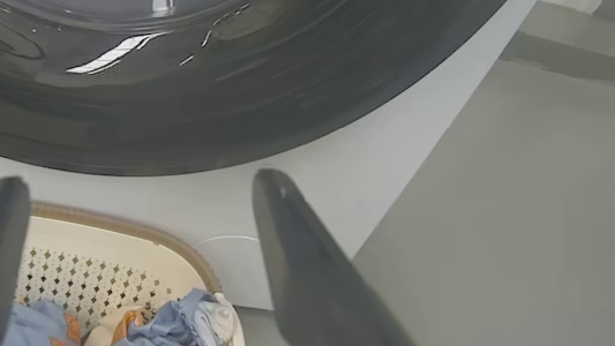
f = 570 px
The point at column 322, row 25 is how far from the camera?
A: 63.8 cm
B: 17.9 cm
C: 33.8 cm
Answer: C
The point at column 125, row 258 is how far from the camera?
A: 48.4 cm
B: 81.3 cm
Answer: A
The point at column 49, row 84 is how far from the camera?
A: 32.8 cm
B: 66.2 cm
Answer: A
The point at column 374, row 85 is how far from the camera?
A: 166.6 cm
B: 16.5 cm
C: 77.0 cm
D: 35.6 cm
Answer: D
